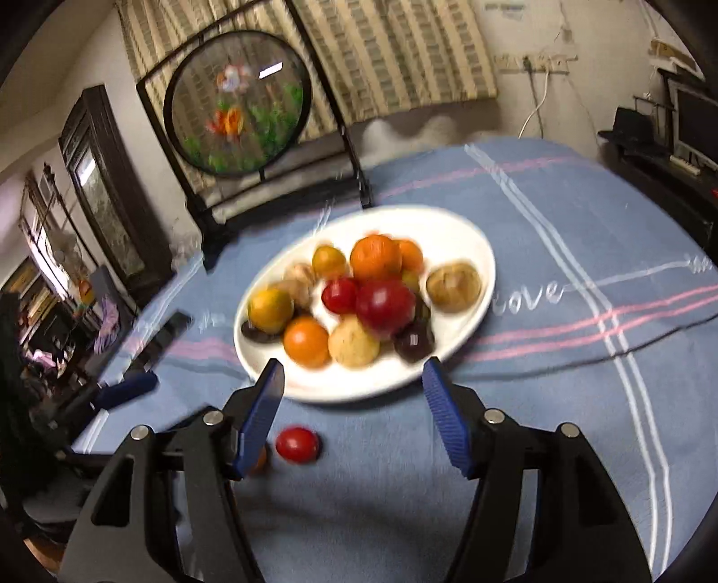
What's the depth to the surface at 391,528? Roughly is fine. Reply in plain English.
Roughly 11 centimetres.

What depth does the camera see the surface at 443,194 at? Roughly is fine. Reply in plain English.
38 centimetres.

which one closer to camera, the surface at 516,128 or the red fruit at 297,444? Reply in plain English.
The red fruit at 297,444, by the look of it.

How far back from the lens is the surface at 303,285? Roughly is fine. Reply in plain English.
Estimated at 27 centimetres.

